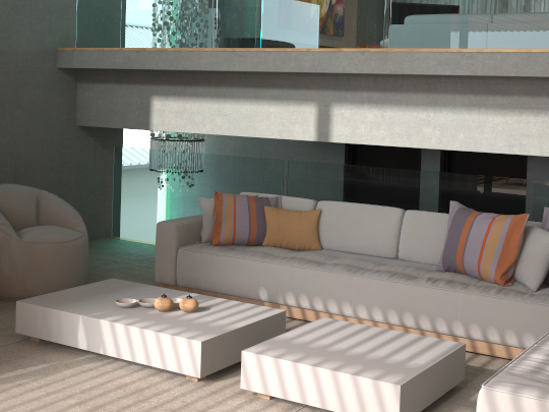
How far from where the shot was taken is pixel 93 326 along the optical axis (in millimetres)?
5366

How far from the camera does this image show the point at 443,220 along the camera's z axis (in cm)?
662

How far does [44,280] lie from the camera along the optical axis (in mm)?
6748

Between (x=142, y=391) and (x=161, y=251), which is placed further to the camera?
(x=161, y=251)

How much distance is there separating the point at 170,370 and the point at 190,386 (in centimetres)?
16

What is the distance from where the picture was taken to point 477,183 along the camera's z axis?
292 inches

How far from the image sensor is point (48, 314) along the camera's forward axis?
5.55 metres

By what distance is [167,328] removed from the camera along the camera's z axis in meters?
5.20

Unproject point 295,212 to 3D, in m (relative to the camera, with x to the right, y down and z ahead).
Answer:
(0.16, 0.04, 7.11)

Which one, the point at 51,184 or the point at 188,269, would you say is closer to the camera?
the point at 188,269

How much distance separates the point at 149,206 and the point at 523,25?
4336 mm

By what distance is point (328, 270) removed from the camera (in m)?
6.27

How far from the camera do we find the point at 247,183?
859 cm

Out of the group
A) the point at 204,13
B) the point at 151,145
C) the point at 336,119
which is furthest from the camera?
the point at 151,145

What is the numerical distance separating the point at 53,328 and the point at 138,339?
0.67 metres

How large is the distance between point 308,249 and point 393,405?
2744 mm

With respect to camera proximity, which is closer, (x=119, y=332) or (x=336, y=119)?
(x=119, y=332)

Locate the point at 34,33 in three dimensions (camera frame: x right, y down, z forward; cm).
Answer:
(-229, -164, 838)

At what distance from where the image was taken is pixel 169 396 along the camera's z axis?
4.83m

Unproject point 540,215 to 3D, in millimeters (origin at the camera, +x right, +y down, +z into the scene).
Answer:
(2094, 66, 7173)

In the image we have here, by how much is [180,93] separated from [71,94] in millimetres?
1310

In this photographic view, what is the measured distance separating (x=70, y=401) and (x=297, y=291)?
2113 millimetres

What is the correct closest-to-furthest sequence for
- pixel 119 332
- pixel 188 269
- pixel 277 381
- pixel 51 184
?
pixel 277 381 → pixel 119 332 → pixel 188 269 → pixel 51 184
